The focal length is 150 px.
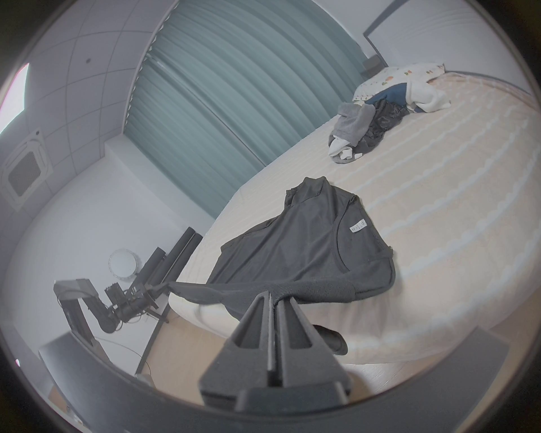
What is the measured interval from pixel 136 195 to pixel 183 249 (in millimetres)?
1261

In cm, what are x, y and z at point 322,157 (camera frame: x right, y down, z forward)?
(23.1, -26.0, 60.2)

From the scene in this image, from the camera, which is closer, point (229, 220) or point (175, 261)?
point (229, 220)

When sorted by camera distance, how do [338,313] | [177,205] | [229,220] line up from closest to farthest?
[338,313] < [229,220] < [177,205]

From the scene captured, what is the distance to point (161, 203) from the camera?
2212 mm

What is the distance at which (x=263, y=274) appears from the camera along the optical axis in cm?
34.0

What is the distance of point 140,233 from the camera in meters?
1.89

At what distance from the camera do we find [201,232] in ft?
8.55

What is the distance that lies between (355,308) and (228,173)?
2157 mm

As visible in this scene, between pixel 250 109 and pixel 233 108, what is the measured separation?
211mm

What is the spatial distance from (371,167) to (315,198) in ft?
0.59

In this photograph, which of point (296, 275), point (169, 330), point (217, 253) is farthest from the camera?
point (169, 330)

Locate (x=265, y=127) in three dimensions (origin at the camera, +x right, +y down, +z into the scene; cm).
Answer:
(-5.7, -101.1, 150.6)

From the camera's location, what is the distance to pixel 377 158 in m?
0.33

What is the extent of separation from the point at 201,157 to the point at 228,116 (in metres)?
0.76

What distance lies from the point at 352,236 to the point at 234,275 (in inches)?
13.73

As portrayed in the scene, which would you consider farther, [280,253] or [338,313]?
[280,253]

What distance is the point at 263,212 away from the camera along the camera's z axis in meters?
0.64

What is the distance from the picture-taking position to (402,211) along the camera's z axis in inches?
7.77

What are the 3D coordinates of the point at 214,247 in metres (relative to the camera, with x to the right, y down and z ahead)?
(-0.319, 0.178, 0.799)

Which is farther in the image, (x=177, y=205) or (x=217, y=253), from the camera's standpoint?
(x=177, y=205)

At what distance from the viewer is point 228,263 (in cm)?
50.7

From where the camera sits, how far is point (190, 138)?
1.76m
